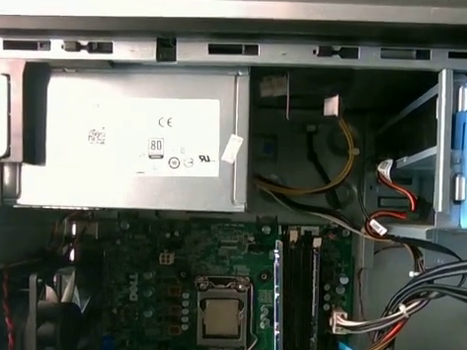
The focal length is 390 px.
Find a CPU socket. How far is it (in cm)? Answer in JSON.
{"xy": [223, 297], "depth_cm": 35.9}
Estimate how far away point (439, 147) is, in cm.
21.2
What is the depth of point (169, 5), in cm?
20.3
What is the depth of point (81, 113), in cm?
21.9
